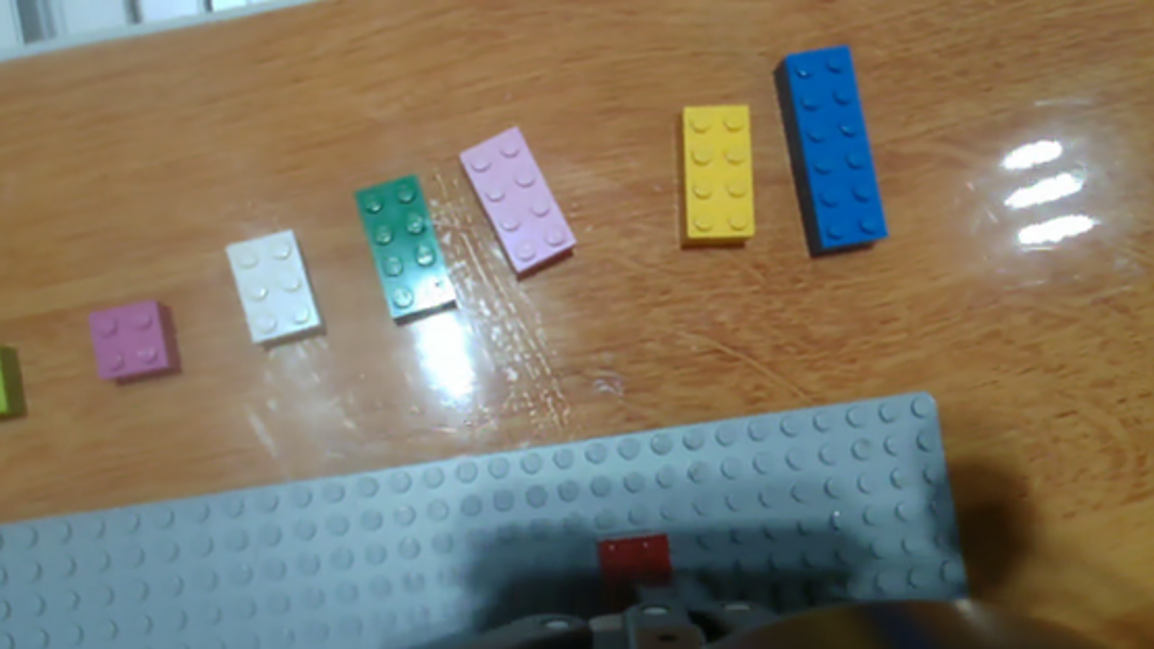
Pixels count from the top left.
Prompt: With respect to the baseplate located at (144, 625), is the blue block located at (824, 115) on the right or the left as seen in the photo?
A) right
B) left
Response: A) right

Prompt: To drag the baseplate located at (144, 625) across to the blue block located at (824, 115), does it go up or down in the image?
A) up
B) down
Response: A) up

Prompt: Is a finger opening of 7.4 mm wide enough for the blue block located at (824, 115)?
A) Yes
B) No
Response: B) No

